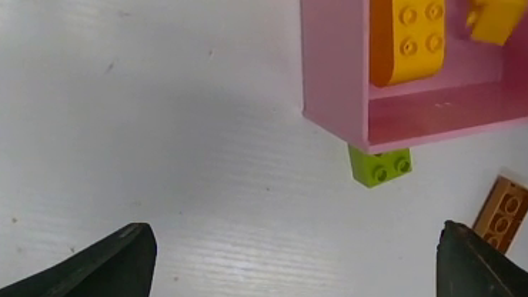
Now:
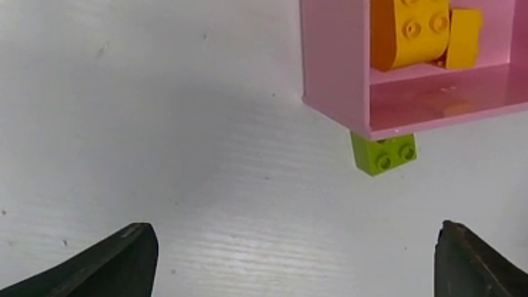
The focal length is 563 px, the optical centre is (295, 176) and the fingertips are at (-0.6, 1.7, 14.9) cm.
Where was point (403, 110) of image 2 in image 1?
[399, 125]
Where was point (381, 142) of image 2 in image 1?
[378, 155]
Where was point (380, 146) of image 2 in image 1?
[377, 159]
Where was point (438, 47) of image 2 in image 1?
[434, 66]
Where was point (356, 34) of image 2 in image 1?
[356, 53]
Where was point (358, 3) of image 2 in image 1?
[359, 23]
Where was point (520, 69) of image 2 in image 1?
[511, 87]
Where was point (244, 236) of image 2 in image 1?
[245, 245]
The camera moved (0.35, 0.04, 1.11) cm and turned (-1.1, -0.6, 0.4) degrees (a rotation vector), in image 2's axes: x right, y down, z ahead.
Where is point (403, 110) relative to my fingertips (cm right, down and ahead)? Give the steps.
Same point in image 1: (399, 125)
Lens distortion: small
Corrected for the turn = (399, 125) rotated by (1.1, 0.6, -0.4) degrees = (405, 113)
Parallax in y = 113 - 110 = 3 px, too small to triangulate
Depth ≈ 27.7 cm
Right of the camera = (x - centre x) · depth / focal length = (403 - 295) · 27.7 / 563 = 5.3 cm
Down from the camera = (y - centre y) · depth / focal length = (110 - 176) · 27.7 / 563 = -3.2 cm
From the fingertips = (right, down, depth) - fingertips = (5.3, -3.2, 27.7) - (-0.6, 1.7, 14.9) = (5.9, -4.9, 12.8) cm
If I closed now, would that point be between the fingertips? no
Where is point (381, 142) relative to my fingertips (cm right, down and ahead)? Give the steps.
Same point in image 1: (378, 155)
Lens distortion: small
Corrected for the turn = (378, 155) rotated by (1.1, 0.6, -0.4) degrees = (384, 144)
Parallax in x = 384 - 381 = 3 px, too small to triangulate
Depth ≈ 31.6 cm
Right of the camera = (x - centre x) · depth / focal length = (381 - 295) · 31.6 / 563 = 4.8 cm
Down from the camera = (y - centre y) · depth / focal length = (142 - 176) · 31.6 / 563 = -1.9 cm
From the fingertips = (right, down, depth) - fingertips = (4.8, -1.9, 31.6) - (-0.6, 1.7, 14.9) = (5.4, -3.6, 16.7) cm
If I closed now, would that point be between the fingertips? no
